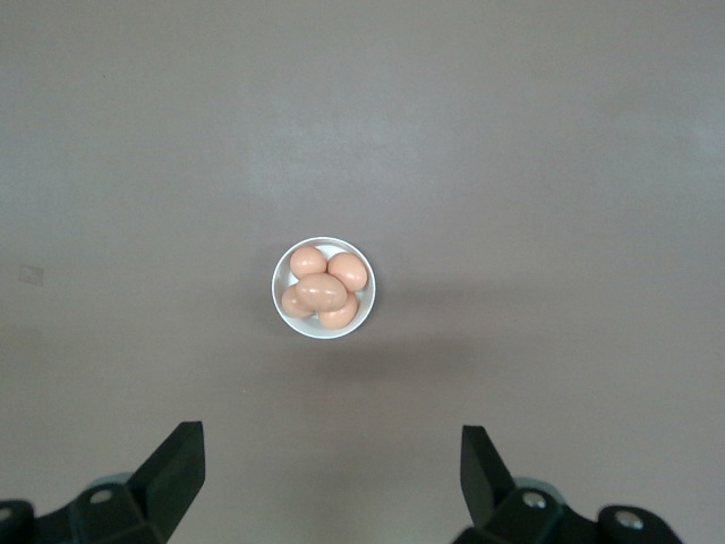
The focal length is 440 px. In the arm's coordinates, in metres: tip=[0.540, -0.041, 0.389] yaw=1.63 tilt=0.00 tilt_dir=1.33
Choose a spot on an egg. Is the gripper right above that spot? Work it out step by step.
Egg: at (346, 266)
Where the gripper would land: (352, 290)
Error right in the picture ≈ -0.007 m
Error up in the picture ≈ 0.028 m
Picture right, in the arm's axes = (cos(yaw), sin(yaw)) = (cos(1.63), sin(1.63)) = (-0.059, 0.998)
Picture up, in the arm's axes = (-sin(yaw), cos(yaw)) = (-0.998, -0.059)
Move = error right × picture right + error up × picture up = -0.007 × (-0.059, 0.998) + 0.028 × (-0.998, -0.059) = (-0.028, -0.009) m
New position = tip + move = (0.540, -0.041) + (-0.028, -0.009) = (0.512, -0.050) m
Distance to move = √((-0.028)² + (-0.009)²) = 0.029 m
Lined up (within 0.02 m)? 0.029 ≥ 0.02, so no
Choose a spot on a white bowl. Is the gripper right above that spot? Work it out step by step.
White bowl: at (331, 246)
Where the gripper would land: (352, 290)
Error right in the picture ≈ -0.025 m
Error up in the picture ≈ 0.050 m
Picture right, in the arm's axes = (cos(yaw), sin(yaw)) = (cos(1.63), sin(1.63)) = (-0.059, 0.998)
Picture up, in the arm's axes = (-sin(yaw), cos(yaw)) = (-0.998, -0.059)
Move = error right × picture right + error up × picture up = -0.025 × (-0.059, 0.998) + 0.050 × (-0.998, -0.059) = (-0.048, -0.028) m
New position = tip + move = (0.540, -0.041) + (-0.048, -0.028) = (0.492, -0.069) m
Distance to move = √((-0.048)² + (-0.028)²) = 0.056 m
Lined up (within 0.02 m)? 0.056 ≥ 0.02, so no
